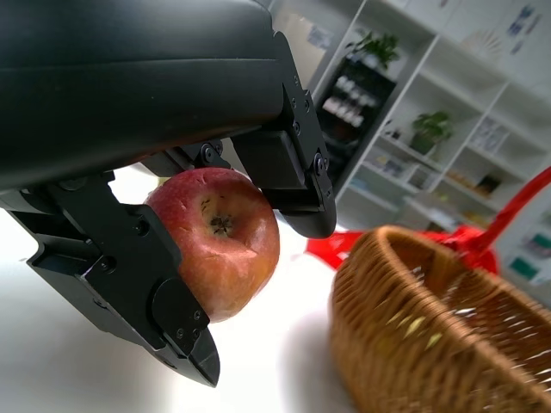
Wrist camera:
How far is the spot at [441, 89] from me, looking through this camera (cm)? 351.3 cm
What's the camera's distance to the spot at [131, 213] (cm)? 8.6 cm
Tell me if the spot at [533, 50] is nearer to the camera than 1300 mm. no
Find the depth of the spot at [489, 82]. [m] 3.414 m
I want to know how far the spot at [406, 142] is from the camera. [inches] 146.9 in
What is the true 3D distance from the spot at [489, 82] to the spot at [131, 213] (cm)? 416.0 cm
